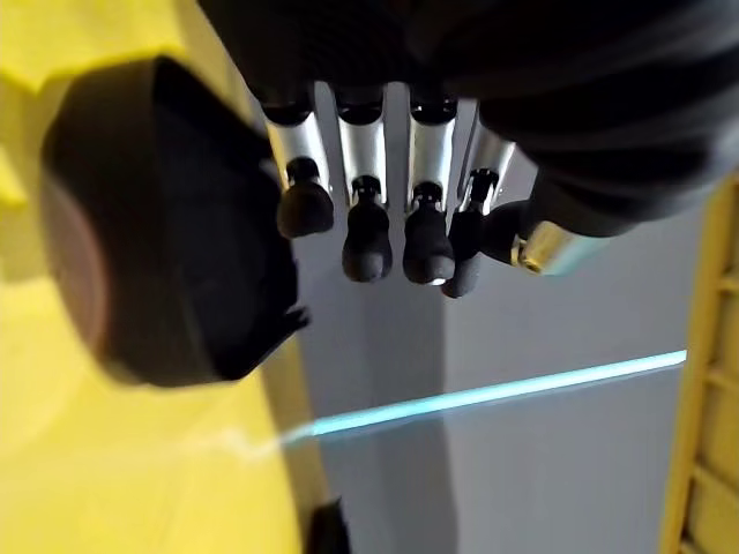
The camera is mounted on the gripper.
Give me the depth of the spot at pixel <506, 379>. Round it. 86 cm, roughly.
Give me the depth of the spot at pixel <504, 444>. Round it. 90 cm, roughly.
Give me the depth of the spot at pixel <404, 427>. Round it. 87 cm, roughly.
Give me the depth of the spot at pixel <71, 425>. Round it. 12 cm, roughly.
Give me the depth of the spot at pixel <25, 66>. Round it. 11 cm, roughly.
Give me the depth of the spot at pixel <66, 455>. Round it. 11 cm, roughly.
